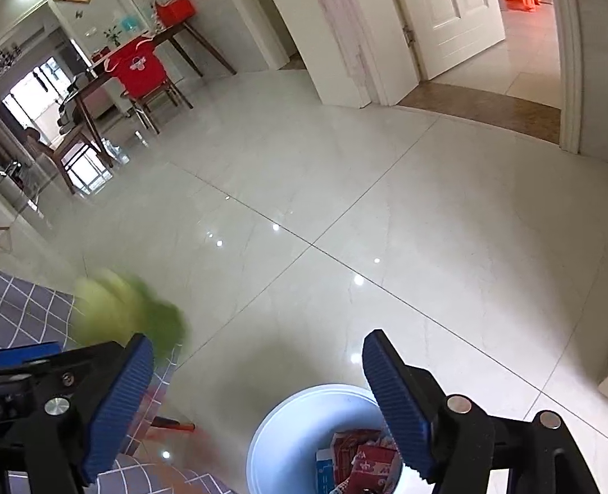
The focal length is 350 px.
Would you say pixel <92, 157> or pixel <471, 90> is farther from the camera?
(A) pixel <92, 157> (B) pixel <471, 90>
A
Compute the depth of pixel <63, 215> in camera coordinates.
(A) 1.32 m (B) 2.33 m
B
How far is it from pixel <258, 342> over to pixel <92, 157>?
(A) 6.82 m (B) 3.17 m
B
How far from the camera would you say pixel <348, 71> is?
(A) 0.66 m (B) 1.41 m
B
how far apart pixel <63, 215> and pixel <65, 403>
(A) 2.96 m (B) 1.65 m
A
